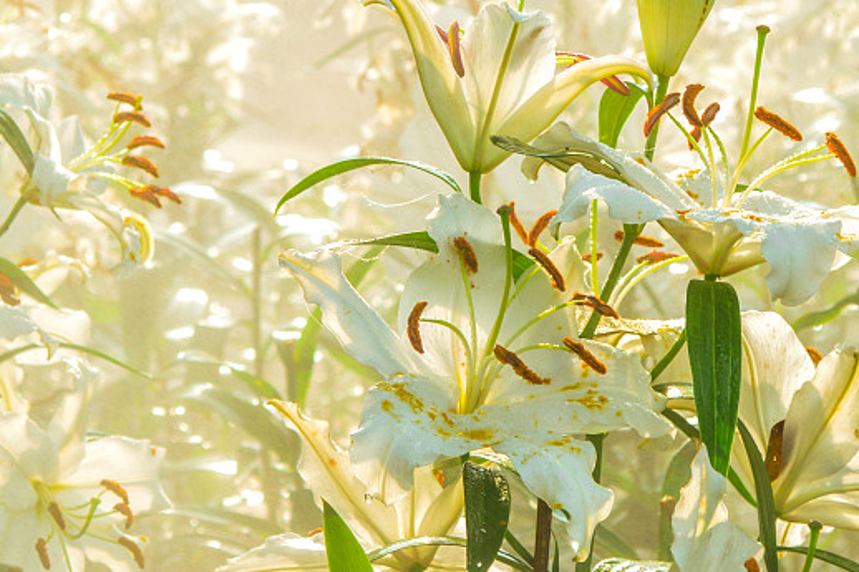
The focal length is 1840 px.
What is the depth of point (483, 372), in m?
0.92
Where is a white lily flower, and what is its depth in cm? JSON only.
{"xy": [722, 219], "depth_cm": 82.9}
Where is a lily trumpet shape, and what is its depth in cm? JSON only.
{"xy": [370, 529], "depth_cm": 102.4}
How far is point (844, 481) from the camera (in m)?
0.93
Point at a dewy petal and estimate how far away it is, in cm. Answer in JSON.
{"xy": [431, 67], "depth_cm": 90.7}
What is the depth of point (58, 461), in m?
1.18
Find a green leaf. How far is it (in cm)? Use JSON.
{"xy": [715, 363], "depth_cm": 82.9}
